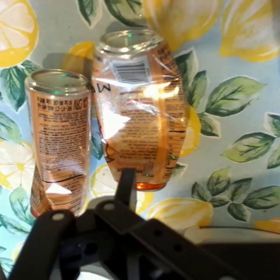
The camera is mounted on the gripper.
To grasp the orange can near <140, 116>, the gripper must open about 3.3 inches.
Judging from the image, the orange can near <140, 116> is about 5.9 inches long.
